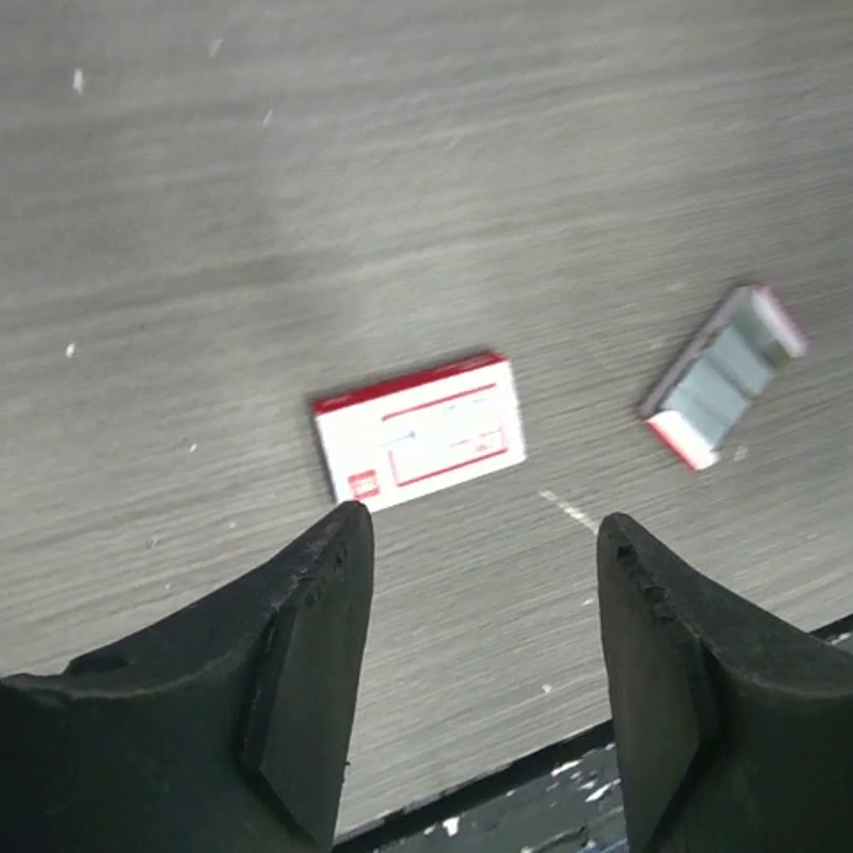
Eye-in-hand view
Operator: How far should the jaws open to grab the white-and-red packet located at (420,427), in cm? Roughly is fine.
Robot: Around 4 centimeters.
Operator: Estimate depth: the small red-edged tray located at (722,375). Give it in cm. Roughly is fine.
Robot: Around 31 centimeters.
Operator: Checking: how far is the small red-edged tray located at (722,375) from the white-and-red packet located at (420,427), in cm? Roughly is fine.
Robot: Around 13 centimeters.
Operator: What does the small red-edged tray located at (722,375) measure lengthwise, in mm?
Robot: Around 72 millimeters.
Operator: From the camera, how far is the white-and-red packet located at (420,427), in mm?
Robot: Around 259 millimeters.
